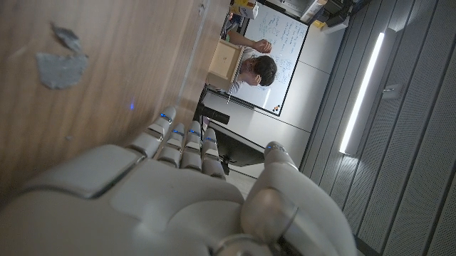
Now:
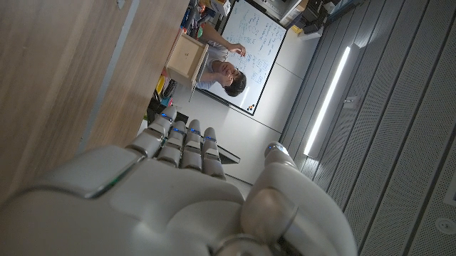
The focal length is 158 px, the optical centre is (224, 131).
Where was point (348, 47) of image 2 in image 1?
[382, 33]
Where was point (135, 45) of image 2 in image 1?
[200, 50]
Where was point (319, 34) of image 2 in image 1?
[345, 25]
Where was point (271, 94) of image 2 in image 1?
[296, 92]
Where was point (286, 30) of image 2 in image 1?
[307, 26]
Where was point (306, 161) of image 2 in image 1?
[343, 159]
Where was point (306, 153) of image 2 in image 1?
[341, 150]
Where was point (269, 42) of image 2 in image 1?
[291, 40]
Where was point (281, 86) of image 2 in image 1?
[306, 83]
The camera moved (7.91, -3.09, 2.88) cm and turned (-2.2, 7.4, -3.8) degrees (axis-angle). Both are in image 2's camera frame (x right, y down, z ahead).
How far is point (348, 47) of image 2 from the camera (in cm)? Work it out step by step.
Same point in image 1: (382, 33)
Lens distortion: small, but non-square pixels can throw off triangulation
Depth by eye ~ 174.7 cm
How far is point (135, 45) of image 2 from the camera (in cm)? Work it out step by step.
Same point in image 1: (200, 50)
Lens distortion: small, but non-square pixels can throw off triangulation
Depth by eye ~ 28.5 cm
